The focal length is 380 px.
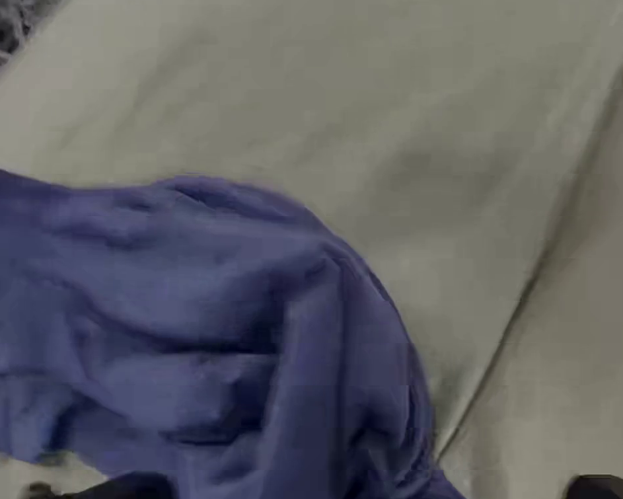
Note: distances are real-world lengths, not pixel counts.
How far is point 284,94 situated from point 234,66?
7.3 cm

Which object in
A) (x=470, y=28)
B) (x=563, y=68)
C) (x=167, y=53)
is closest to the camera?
(x=563, y=68)

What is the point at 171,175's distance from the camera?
244 mm

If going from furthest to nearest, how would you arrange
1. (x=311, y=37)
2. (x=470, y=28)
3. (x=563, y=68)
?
(x=311, y=37) > (x=470, y=28) > (x=563, y=68)

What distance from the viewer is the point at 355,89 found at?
223 mm

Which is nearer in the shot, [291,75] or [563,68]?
[563,68]

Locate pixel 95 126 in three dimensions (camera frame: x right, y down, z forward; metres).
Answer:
(-0.216, -0.126, 0.329)

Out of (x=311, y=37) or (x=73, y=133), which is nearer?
(x=311, y=37)

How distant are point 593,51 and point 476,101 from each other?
0.346ft

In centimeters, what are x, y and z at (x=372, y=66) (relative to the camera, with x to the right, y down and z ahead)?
(3.6, -12.1, 22.9)

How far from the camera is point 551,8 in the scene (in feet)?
0.694

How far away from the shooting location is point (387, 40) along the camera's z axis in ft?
0.780

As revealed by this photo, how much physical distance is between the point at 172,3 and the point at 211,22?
0.154 meters

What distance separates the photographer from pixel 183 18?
37.8 cm

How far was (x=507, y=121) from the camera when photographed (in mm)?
184

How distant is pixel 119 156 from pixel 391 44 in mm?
224

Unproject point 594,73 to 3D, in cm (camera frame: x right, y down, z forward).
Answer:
(17.2, -12.1, 17.7)

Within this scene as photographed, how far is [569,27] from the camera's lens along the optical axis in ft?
0.650

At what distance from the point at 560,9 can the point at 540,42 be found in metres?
0.059

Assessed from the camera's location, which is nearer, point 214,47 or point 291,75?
point 291,75

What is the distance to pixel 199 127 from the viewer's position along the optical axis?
0.258 metres

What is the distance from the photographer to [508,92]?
0.619 ft

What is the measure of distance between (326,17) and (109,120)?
215mm
